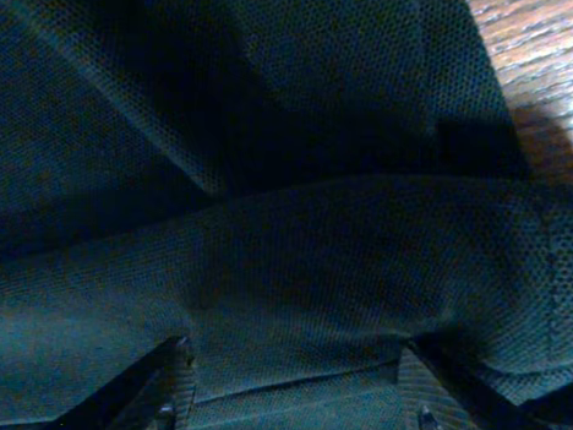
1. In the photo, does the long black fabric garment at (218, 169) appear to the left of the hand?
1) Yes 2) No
1
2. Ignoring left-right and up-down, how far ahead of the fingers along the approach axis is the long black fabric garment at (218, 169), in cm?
1.1cm
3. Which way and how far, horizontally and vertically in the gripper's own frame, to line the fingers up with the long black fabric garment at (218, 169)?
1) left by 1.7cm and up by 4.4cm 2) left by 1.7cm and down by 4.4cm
1
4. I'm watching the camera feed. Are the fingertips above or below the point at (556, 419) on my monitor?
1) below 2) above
2
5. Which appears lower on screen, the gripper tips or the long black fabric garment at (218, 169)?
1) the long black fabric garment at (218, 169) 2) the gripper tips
2
